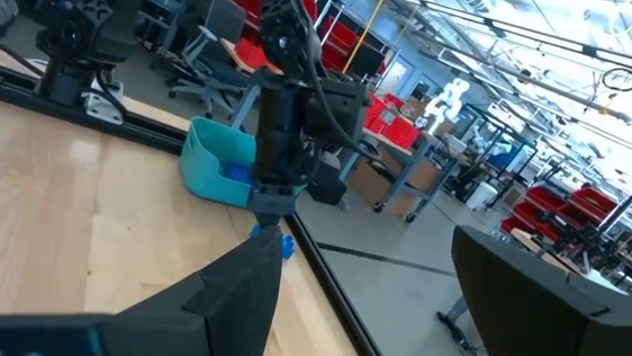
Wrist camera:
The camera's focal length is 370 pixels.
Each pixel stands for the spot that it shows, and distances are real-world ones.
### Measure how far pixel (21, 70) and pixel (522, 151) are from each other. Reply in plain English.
The segment joining pixel (21, 70) and pixel (522, 151) has a length of 203.4 in.

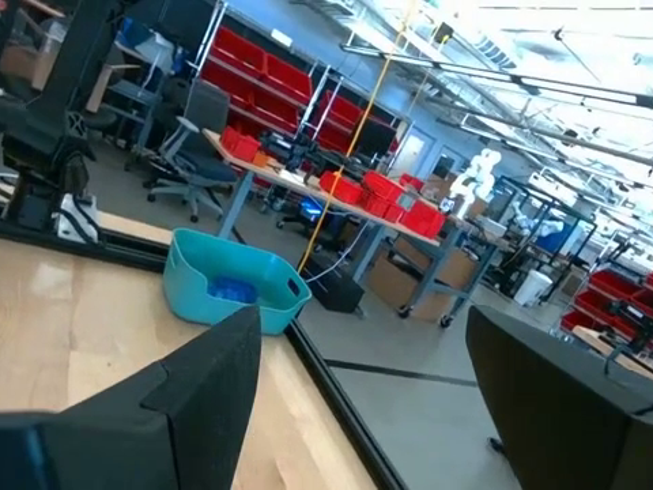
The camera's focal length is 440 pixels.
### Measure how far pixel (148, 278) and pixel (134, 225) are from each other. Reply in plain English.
The segment joining pixel (148, 278) and pixel (134, 225) has a length of 5.7 in.

